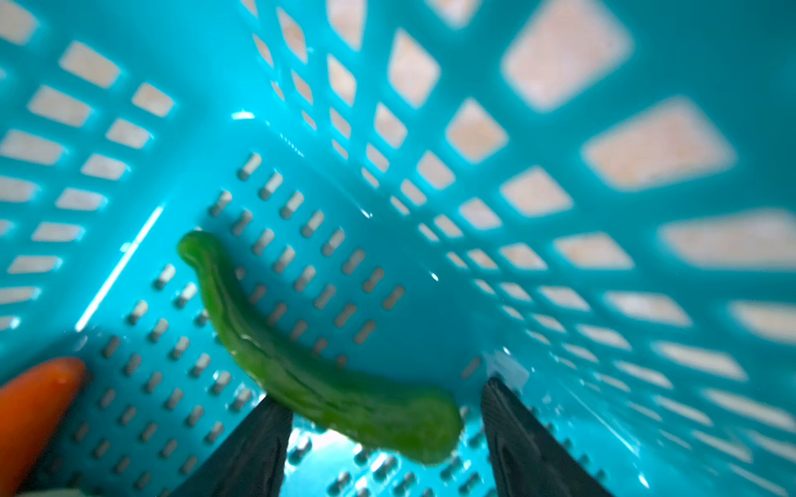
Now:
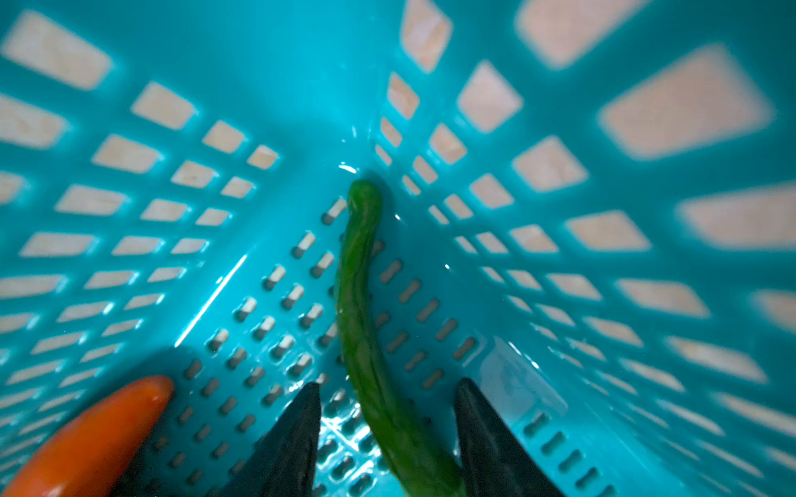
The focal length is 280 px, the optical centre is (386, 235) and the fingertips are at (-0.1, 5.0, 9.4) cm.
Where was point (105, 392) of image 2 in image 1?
[7, 376]
